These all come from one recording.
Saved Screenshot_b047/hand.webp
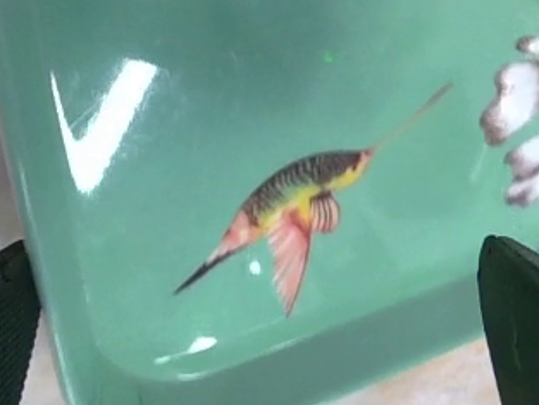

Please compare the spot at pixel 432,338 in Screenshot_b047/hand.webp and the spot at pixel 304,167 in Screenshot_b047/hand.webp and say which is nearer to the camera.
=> the spot at pixel 304,167 in Screenshot_b047/hand.webp
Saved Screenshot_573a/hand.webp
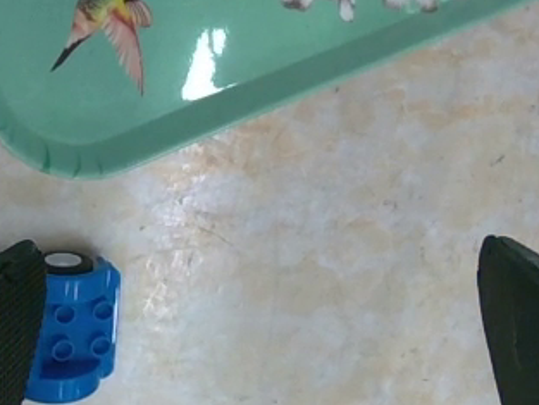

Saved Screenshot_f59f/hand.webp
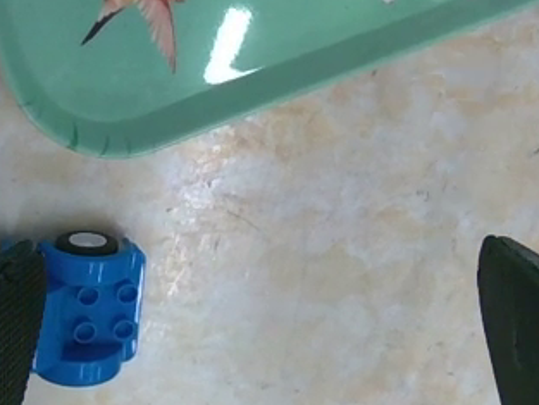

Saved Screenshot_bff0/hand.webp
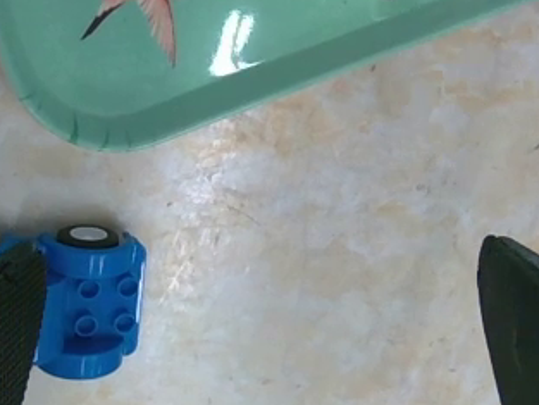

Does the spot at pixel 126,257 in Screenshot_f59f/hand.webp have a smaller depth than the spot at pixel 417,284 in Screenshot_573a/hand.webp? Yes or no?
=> yes
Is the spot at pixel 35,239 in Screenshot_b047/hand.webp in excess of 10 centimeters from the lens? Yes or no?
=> yes
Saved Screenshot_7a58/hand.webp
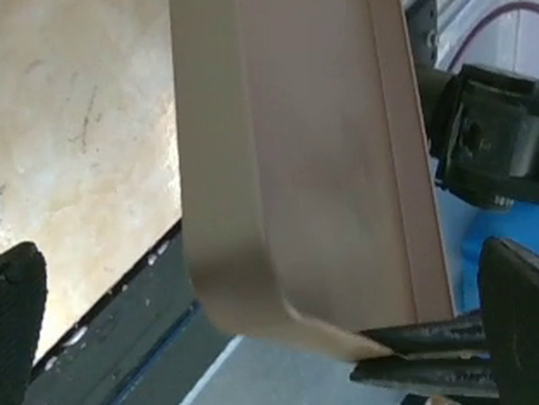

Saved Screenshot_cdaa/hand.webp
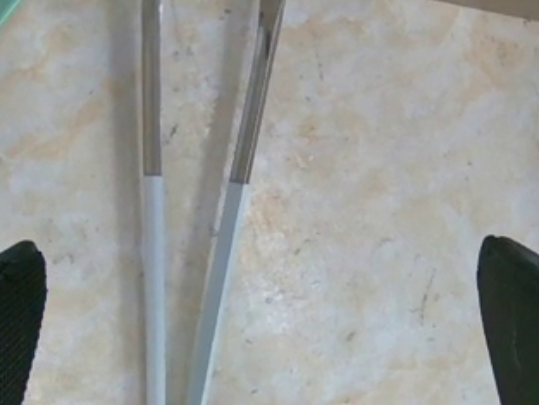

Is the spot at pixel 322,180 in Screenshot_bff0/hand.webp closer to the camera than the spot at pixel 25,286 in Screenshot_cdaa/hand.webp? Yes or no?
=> no
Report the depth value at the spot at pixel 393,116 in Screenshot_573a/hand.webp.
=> 38.4 centimeters
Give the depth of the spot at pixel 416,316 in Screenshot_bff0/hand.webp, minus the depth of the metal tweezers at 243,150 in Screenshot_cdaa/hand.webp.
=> 5.8 centimeters
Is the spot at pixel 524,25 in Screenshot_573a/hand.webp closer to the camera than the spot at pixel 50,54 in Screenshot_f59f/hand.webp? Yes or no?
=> no
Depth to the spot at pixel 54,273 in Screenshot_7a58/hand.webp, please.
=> 35.5 centimeters
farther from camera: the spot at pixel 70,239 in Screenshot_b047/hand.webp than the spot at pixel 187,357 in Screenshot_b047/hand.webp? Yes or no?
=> no
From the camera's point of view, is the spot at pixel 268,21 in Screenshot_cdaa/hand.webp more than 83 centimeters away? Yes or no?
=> no
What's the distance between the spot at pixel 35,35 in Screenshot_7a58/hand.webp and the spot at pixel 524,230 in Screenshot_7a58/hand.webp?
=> 50.5 centimeters
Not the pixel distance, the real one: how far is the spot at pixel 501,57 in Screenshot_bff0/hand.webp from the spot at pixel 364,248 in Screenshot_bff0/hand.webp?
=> 12.2 centimeters
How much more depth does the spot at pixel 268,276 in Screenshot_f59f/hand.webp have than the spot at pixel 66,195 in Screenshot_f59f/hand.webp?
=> 5.7 centimeters
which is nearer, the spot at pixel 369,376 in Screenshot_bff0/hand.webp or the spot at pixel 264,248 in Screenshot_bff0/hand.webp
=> the spot at pixel 264,248 in Screenshot_bff0/hand.webp
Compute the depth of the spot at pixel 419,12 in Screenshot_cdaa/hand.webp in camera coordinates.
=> 40.7 centimeters
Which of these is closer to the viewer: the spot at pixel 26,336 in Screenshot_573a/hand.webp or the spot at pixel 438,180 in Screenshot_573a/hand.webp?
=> the spot at pixel 26,336 in Screenshot_573a/hand.webp
